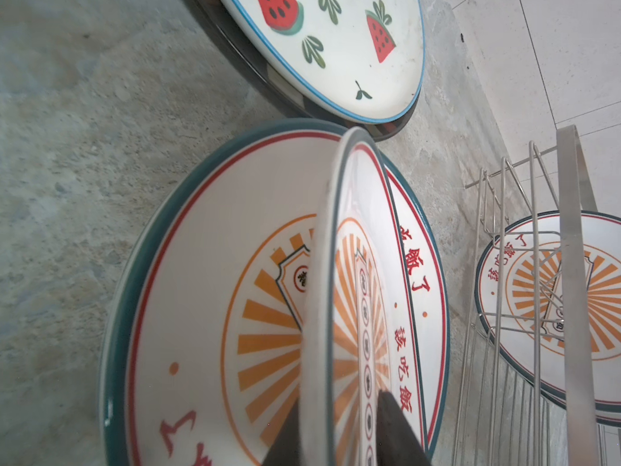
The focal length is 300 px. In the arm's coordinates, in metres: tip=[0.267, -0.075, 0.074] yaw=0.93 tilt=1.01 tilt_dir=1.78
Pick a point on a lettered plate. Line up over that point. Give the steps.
Lettered plate: at (201, 355)
Going straight down, the gripper lands at: (262, 382)
Gap right in the image ~ -0.028 m
Gap up in the image ~ 0.013 m
Image right, in the arm's axes = (cos(yaw), sin(yaw)) = (cos(0.93), sin(0.93)) = (0.598, 0.802)
Image up, in the arm's axes = (-sin(yaw), cos(yaw)) = (-0.802, 0.598)
Move = gap right * image right + gap up * image up = -0.028 * (0.598, 0.802) + 0.013 * (-0.802, 0.598) = (-0.027, -0.015) m
Goal = tip + move = (0.267, -0.075) + (-0.027, -0.015) = (0.240, -0.090) m
Distance to move = sqrt((-0.027)**2 + (-0.015)**2) = 0.031 m
Lined up before the move (within 0.02 m)? 0.031 >= 0.02, so no
